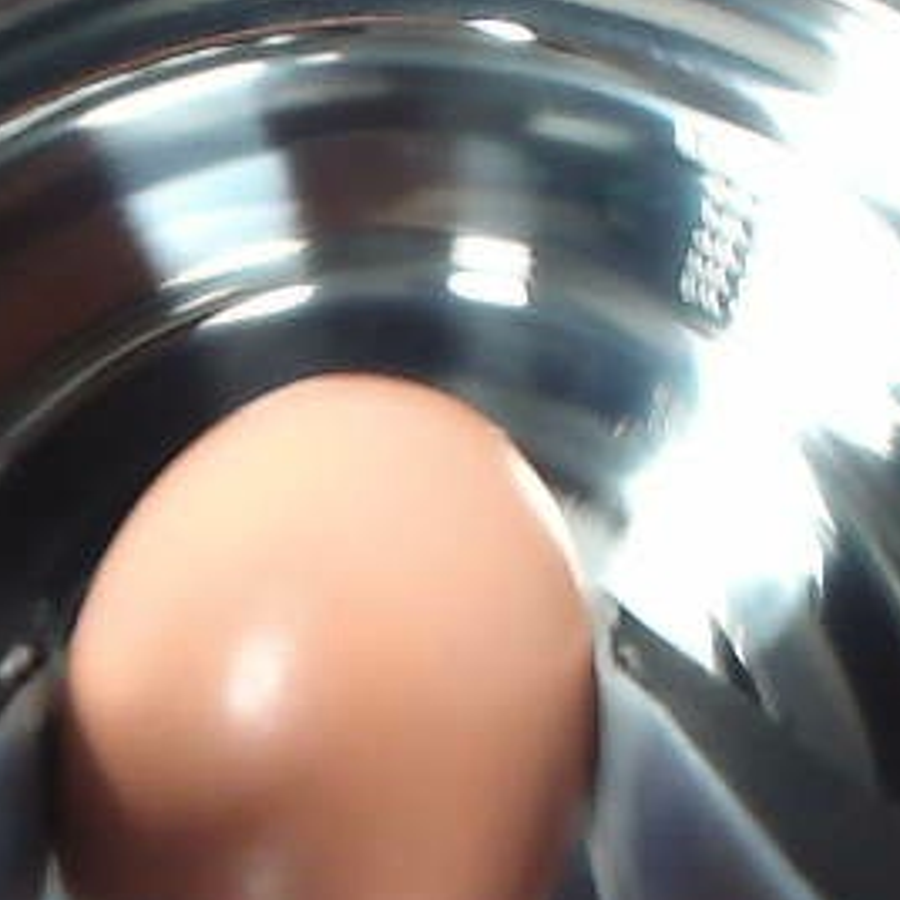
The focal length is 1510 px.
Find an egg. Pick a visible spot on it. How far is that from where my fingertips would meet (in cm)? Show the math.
Where the fingertips would meet: at (320, 643), depth ≈ 13.4 cm
Egg: at (330, 700), depth ≈ 10.4 cm
Forward = object depth - fingertip depth = 10.4 - 13.4 = -3.0 cm
Right of the fingertips ≈ 0.1 cm
Down from the fingertips ≈ -0.2 cm
Distance = sqrt(forward^2 + right^2 + down^2) = sqrt((-3.0)^2 + 0.1^2 + (-0.2)^2) = 3.0 cm
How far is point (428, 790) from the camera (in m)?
0.104
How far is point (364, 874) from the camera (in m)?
0.102
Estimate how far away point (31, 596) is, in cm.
24.4
